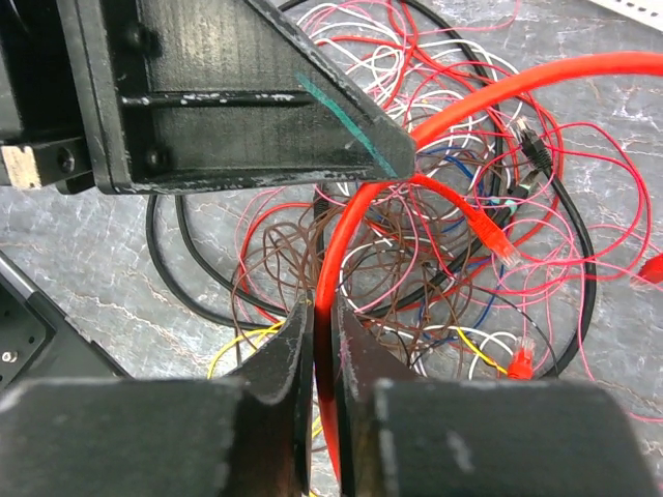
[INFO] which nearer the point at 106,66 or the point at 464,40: The point at 106,66
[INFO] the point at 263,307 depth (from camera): 0.31 m
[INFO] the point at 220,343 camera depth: 0.33 m
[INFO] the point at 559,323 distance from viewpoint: 0.28 m
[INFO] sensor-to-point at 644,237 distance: 0.29 m
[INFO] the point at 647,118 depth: 0.31 m
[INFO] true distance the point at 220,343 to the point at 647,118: 0.38 m
